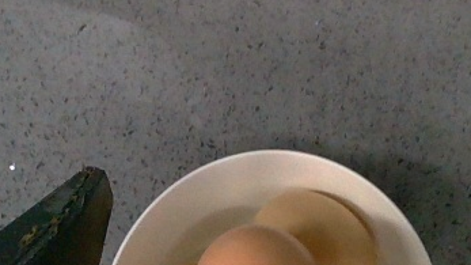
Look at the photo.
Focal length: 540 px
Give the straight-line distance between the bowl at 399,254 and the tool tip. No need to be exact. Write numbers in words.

twelve centimetres

